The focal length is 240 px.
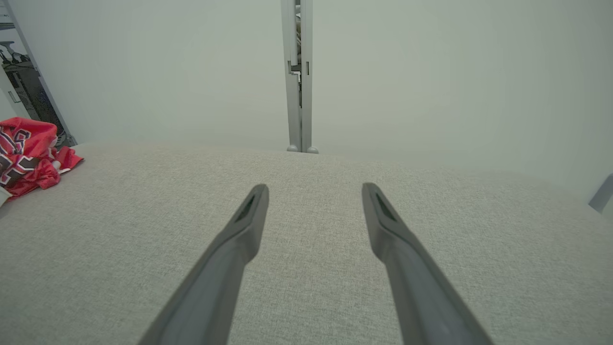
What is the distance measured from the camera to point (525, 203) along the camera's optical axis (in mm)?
328

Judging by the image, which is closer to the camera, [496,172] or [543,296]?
[543,296]

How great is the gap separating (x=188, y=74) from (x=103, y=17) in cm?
31.7

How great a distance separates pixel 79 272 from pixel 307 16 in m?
0.673

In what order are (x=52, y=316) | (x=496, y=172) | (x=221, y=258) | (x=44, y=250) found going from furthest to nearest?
(x=496, y=172), (x=44, y=250), (x=52, y=316), (x=221, y=258)

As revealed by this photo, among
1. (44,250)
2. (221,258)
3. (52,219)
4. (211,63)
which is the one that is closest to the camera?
(221,258)

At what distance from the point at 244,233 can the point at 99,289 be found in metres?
0.239

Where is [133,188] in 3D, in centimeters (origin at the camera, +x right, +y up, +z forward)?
(-25.9, -2.5, 35.0)

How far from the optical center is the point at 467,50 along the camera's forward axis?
57.3 cm

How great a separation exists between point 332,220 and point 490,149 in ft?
2.172

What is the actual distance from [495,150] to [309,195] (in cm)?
66.7

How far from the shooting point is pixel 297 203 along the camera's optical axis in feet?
1.035

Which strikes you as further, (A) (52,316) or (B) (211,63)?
(B) (211,63)

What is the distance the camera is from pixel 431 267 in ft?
0.218

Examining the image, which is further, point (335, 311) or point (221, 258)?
point (335, 311)

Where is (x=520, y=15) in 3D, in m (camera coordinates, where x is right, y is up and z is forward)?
(0.499, 0.365, 0.516)

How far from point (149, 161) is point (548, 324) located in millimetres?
569

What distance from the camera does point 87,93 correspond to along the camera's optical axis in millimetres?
859

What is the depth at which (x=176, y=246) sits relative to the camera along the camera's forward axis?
0.256 metres

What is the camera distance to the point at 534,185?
0.377m

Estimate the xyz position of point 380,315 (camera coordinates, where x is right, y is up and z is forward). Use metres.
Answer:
(0.062, -0.120, 0.195)

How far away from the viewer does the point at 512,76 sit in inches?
22.94

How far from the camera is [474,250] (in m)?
0.252
